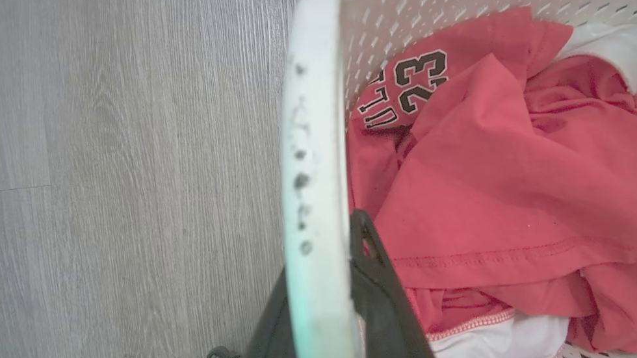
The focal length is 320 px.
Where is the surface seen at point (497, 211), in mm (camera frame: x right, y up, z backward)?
(84, -15, -142)

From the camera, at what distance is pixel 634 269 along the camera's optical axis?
0.15 meters

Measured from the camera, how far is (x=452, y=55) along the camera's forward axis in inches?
6.53

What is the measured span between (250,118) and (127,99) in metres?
0.14

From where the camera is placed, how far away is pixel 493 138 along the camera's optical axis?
12.7cm

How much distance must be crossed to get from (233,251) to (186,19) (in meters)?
0.28

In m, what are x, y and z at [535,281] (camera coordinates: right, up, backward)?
(0.103, -0.049, -0.141)

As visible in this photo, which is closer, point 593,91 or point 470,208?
point 470,208

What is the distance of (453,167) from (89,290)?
1.400 feet

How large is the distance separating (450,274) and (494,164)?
0.184ft

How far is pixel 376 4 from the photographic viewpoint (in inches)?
5.24

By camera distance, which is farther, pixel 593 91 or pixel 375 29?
pixel 593 91

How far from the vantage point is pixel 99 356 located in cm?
38.1

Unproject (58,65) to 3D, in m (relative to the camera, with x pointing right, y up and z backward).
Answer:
(-0.298, 0.131, -0.379)

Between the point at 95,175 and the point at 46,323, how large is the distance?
0.18 m

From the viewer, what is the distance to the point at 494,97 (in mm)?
130

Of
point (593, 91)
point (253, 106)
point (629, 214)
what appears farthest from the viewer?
point (253, 106)

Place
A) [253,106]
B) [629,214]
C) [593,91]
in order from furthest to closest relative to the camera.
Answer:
[253,106]
[593,91]
[629,214]

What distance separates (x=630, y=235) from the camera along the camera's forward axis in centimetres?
13.3

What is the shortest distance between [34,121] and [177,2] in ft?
0.70

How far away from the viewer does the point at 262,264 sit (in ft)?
1.25

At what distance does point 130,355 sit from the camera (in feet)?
1.25

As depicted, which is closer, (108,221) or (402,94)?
(402,94)
